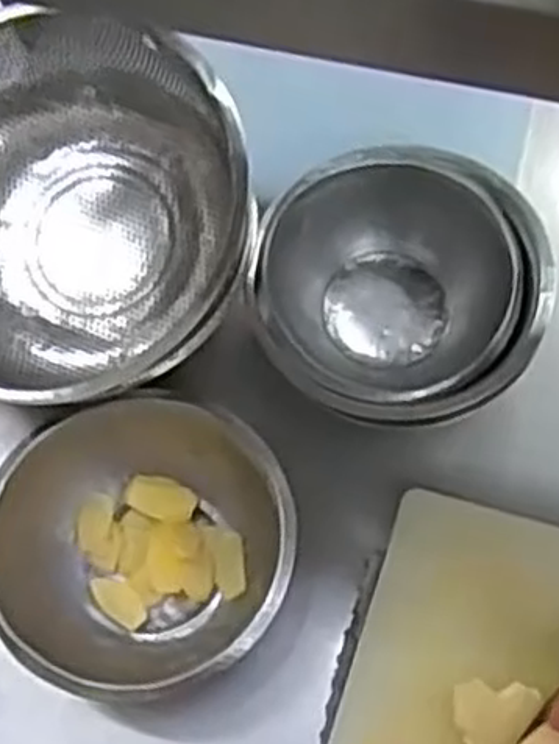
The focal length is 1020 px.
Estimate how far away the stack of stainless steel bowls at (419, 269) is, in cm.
61.0
